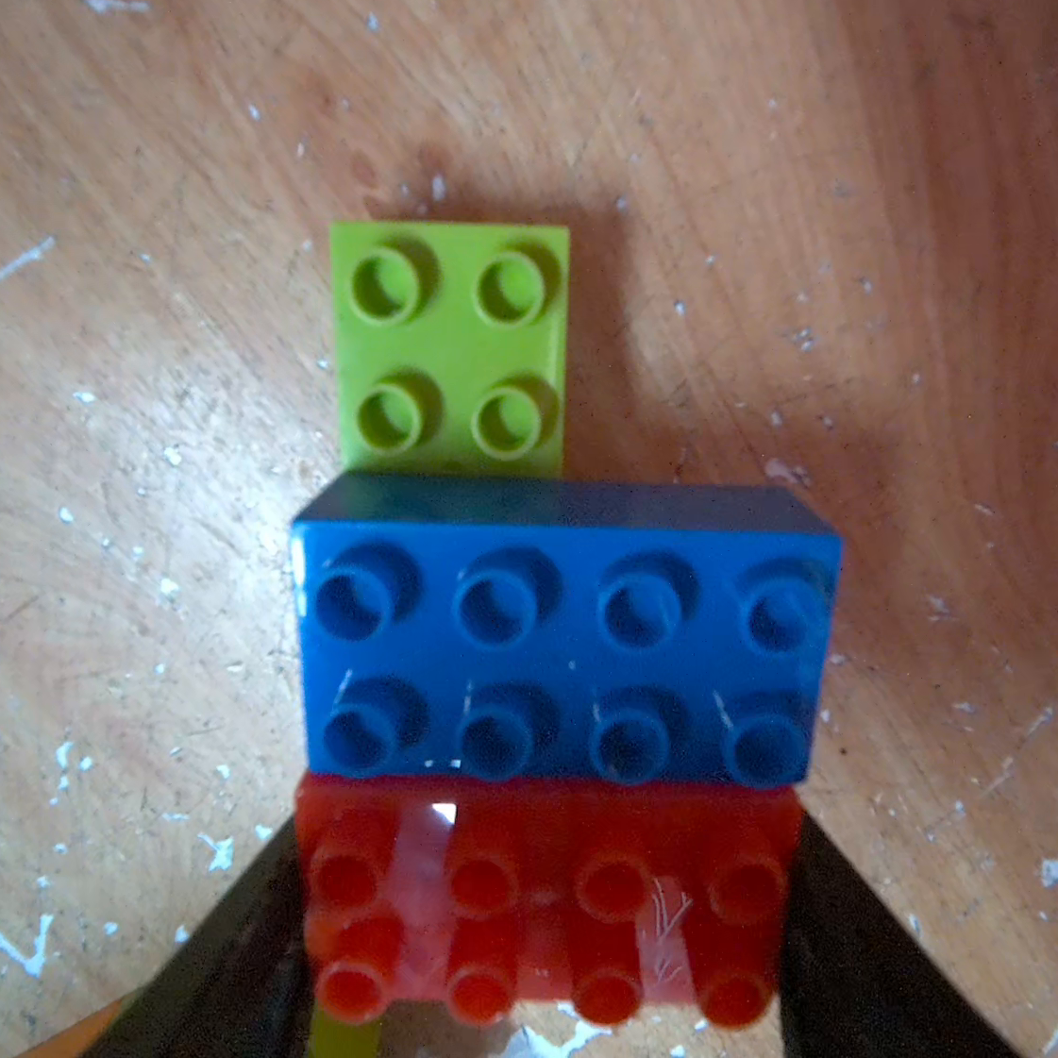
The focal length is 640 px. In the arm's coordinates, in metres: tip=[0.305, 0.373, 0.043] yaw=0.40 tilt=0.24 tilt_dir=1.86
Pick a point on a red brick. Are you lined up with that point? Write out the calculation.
Red brick: at (604, 842)
Where the gripper would land: (554, 843)
Offset right in the image ≈ 0.005 m
Offset up in the image ≈ 0.016 m
Image right, in the arm's axes = (cos(yaw), sin(yaw)) = (cos(0.40), sin(0.40)) = (0.921, 0.389)
Image up, in the arm's axes = (-sin(yaw), cos(yaw)) = (-0.389, 0.921)
Move = offset right × image right + offset up × image up = 0.005 × (0.921, 0.389) + 0.016 × (-0.389, 0.921) = (-0.002, 0.017) m
Target = tip + move = (0.305, 0.373) + (-0.002, 0.017) = (0.303, 0.390) m
Length of the move = √((-0.002)² + 0.017²) = 0.017 m
Lined up (within 0.02 m)? 0.017 < 0.02, so yes
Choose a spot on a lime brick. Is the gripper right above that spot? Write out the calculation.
Lime brick: at (449, 349)
Where the gripper would land: (554, 843)
Offset right in the image ≈ -0.014 m
Offset up in the image ≈ 0.067 m
Image right, in the arm's axes = (cos(yaw), sin(yaw)) = (cos(0.40), sin(0.40)) = (0.921, 0.389)
Image up, in the arm's axes = (-sin(yaw), cos(yaw)) = (-0.389, 0.921)
Move = offset right × image right + offset up × image up = -0.014 × (0.921, 0.389) + 0.067 × (-0.389, 0.921) = (-0.039, 0.056) m
Target = tip + move = (0.305, 0.373) + (-0.039, 0.056) = (0.266, 0.429) m
Length of the move = √((-0.039)² + 0.056²) = 0.068 m
Lined up (within 0.02 m)? 0.068 ≥ 0.02, so no
